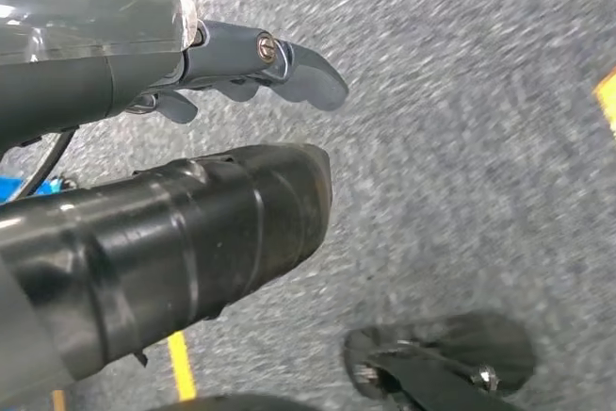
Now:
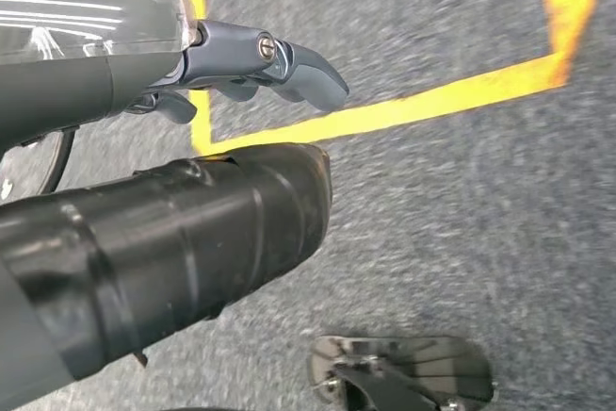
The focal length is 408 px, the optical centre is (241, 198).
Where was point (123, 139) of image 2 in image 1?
[106, 160]
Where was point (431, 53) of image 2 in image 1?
[390, 37]
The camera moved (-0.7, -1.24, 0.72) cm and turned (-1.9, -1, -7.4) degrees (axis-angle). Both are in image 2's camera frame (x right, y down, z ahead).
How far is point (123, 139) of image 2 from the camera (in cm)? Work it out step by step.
Same point in image 1: (106, 160)
Lens distortion: small
Corrected for the turn = (106, 160) rotated by (1.9, 1, 7.4) degrees = (120, 130)
Shift in y = 130 - 139 = -9 px, too small to triangulate
Depth ~ 54.7 cm
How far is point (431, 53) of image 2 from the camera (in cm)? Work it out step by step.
Same point in image 1: (390, 37)
Lens distortion: small
Corrected for the turn = (390, 37) rotated by (1.9, 1, 7.4) degrees = (421, 42)
Shift in y = 42 - 53 = -11 px
Pixels from centre = 42 - 198 = -156 px
Depth = (focal length * move down - pixels from centre * move ahead) / shift = (408 * (-1.24) - (-156) * 0.72) / (-11) = (-505.92 - (-112.32)) / (-11) = -393.6 / (-11) = 35.8 cm
